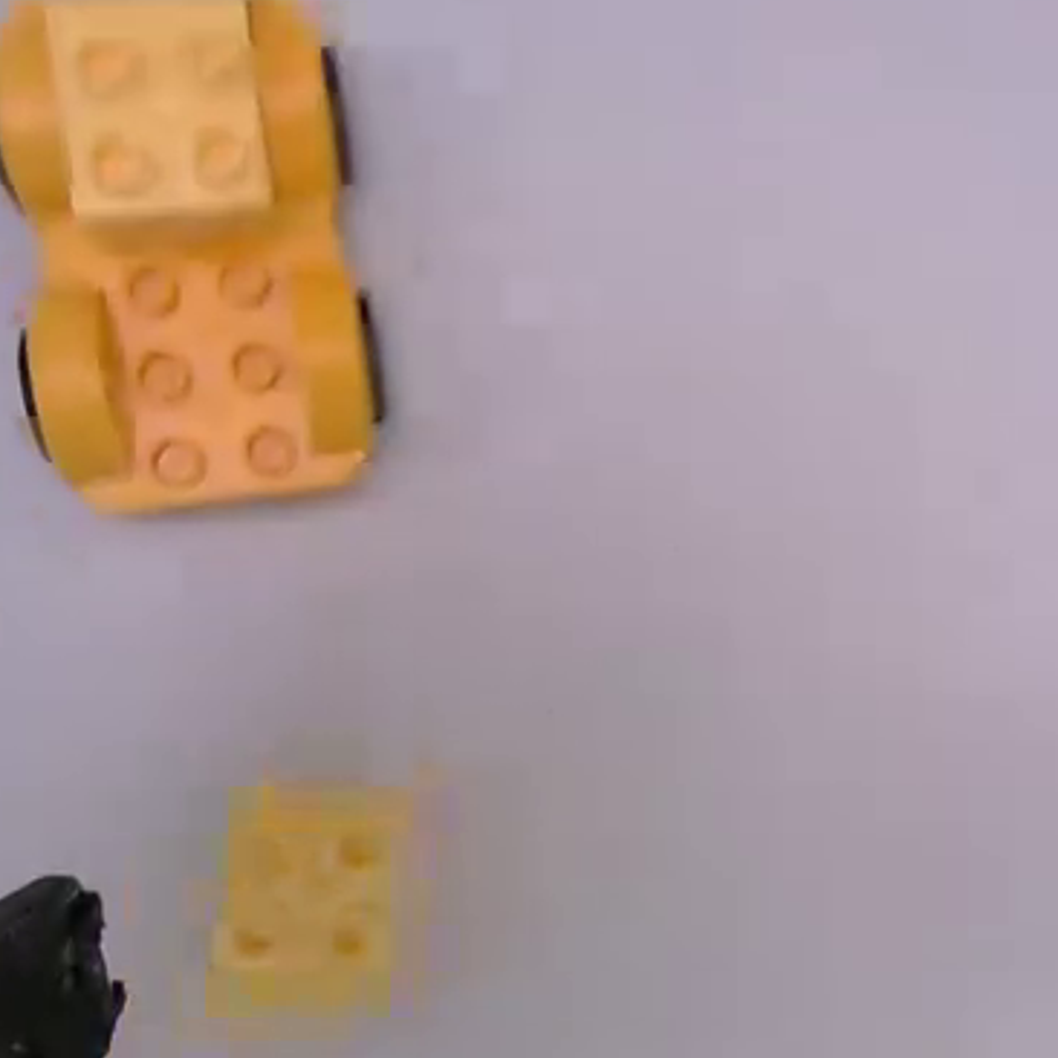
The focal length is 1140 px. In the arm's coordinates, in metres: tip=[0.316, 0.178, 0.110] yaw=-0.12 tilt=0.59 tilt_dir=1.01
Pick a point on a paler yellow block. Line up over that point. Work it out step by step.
Paler yellow block: at (166, 119)
Going straight down, the gripper lands at: (468, 741)
Gap right in the image ≈ -0.055 m
Gap up in the image ≈ 0.110 m
Image right, in the arm's axes = (cos(yaw), sin(yaw)) = (cos(-0.12), sin(-0.12)) = (0.993, -0.120)
Image up, in the arm's axes = (-sin(yaw), cos(yaw)) = (0.120, 0.993)
Move = gap right × image right + gap up × image up = -0.055 × (0.993, -0.120) + 0.110 × (0.120, 0.993) = (-0.041, 0.116) m
New position = tip + move = (0.316, 0.178) + (-0.041, 0.116) = (0.275, 0.294) m
Distance to move = √((-0.041)² + 0.116²) = 0.123 m
Lined up before moving (within 0.02 m)? 0.123 ≥ 0.02, so no
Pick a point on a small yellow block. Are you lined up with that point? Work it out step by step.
Small yellow block: at (313, 912)
Going straight down, the gripper lands at: (468, 741)
Gap right in the image ≈ -0.030 m
Gap up in the image ≈ -0.028 m
Image right, in the arm's axes = (cos(yaw), sin(yaw)) = (cos(-0.12), sin(-0.12)) = (0.993, -0.120)
Image up, in the arm's axes = (-sin(yaw), cos(yaw)) = (0.120, 0.993)
Move = gap right × image right + gap up × image up = -0.030 × (0.993, -0.120) + (-0.028) × (0.120, 0.993) = (-0.033, -0.024) m
New position = tip + move = (0.316, 0.178) + (-0.033, -0.024) = (0.283, 0.154) m
Distance to move = √((-0.033)² + (-0.024)²) = 0.041 m
Lined up (within 0.02 m)? 0.041 ≥ 0.02, so no
